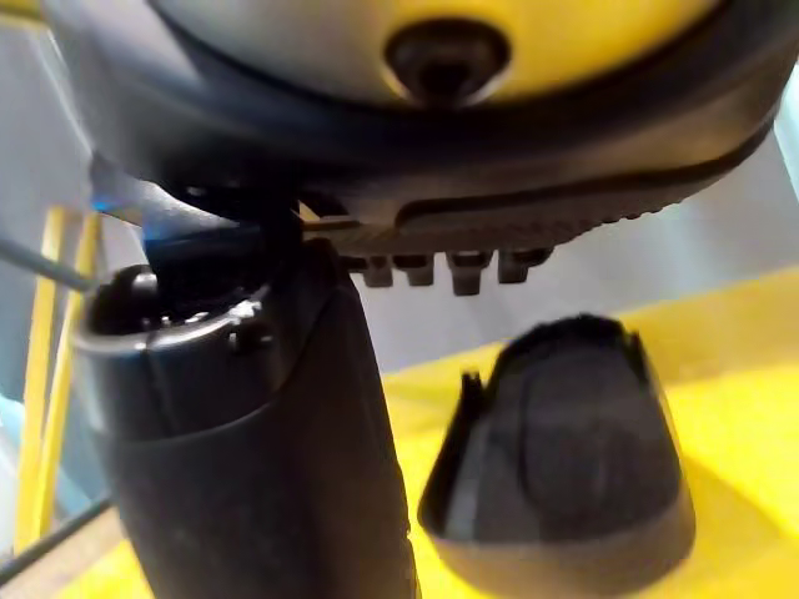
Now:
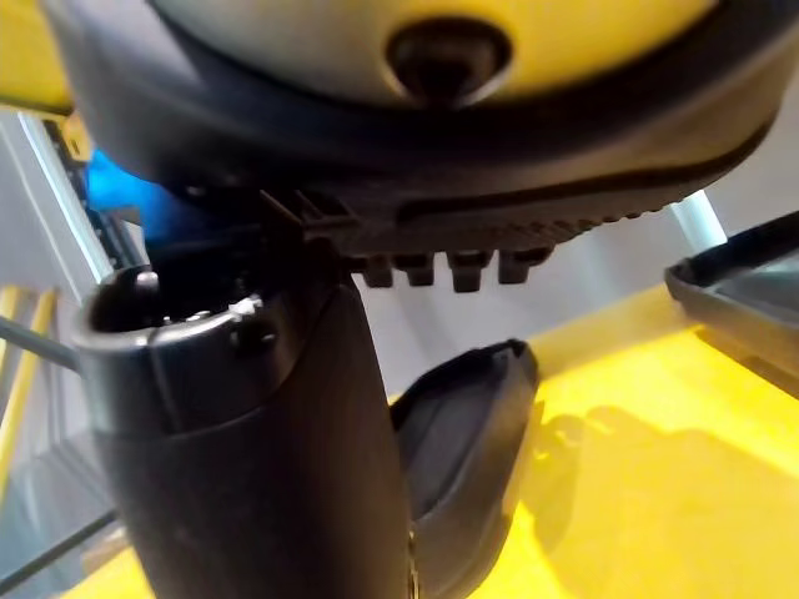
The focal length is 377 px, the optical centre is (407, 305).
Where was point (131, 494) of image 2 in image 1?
on the gripper
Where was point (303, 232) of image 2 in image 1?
on the gripper
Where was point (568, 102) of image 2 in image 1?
on the gripper
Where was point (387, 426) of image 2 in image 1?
on the gripper
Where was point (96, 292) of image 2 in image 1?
on the gripper
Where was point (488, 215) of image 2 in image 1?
on the gripper
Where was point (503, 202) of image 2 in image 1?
on the gripper
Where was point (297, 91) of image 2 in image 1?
on the gripper
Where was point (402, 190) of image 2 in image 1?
on the gripper
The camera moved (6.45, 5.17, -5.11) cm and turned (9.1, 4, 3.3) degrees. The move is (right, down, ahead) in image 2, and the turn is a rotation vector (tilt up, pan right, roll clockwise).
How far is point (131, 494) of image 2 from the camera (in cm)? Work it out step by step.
Match in image 1: it moves with the camera, so can't triangulate
Depth by eye ≈ 5.2 cm
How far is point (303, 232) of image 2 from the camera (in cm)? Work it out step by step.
Match in image 1: it moves with the camera, so can't triangulate
Depth by eye ≈ 6.8 cm
